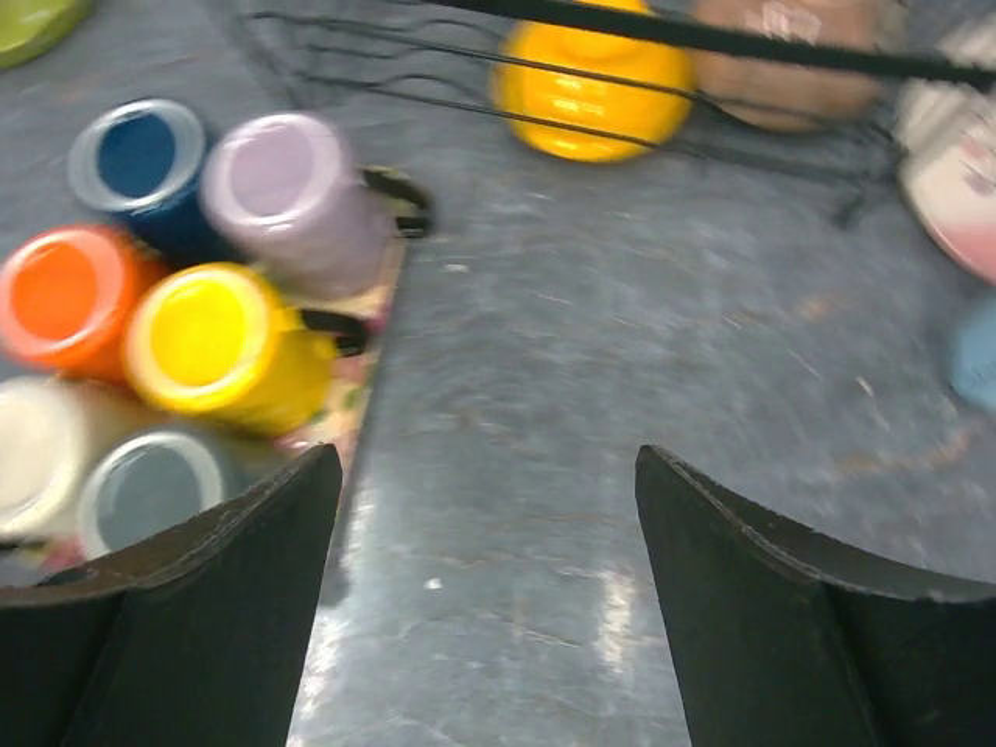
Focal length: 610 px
[request] After swapping the positions of the orange mug located at column 73, row 284 and the black handle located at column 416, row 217 in an editor, which side of the black handle is the orange mug located at column 73, row 284 on, right or left?
[reply] right
[request] Drawing a vertical line through the orange mug located at column 73, row 284, how many of the black handle and the orange mug located at column 73, row 284 lie strictly to its left in the picture: none or one?
[reply] none
